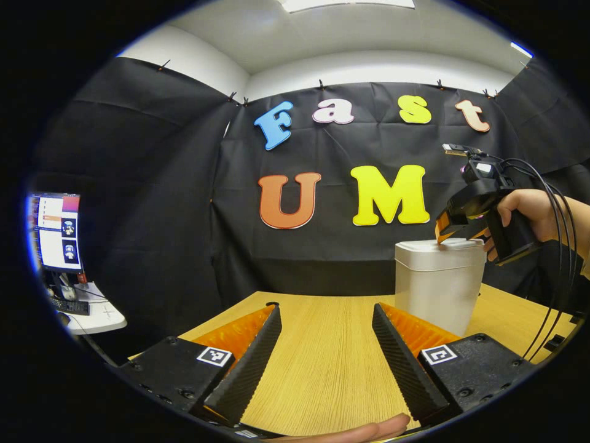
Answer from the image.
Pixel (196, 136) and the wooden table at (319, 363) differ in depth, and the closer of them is the wooden table at (319, 363).
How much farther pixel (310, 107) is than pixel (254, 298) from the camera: 0.23 m.
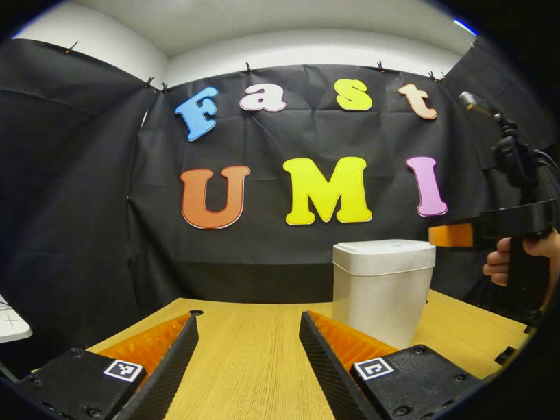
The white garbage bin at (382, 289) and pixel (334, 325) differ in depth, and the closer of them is pixel (334, 325).
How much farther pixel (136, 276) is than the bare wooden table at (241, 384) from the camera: 0.49 m.
